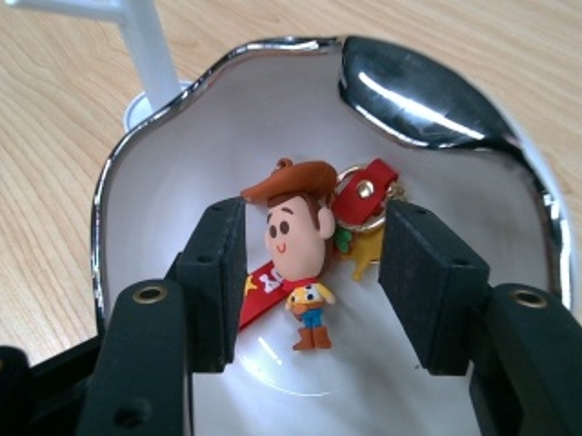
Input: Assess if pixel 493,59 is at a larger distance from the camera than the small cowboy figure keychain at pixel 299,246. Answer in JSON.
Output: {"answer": true}
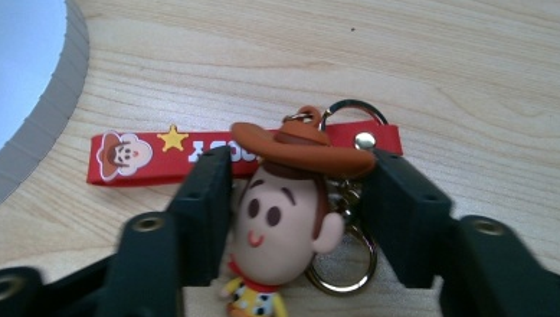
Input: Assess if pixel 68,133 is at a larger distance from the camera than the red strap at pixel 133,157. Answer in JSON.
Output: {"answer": true}
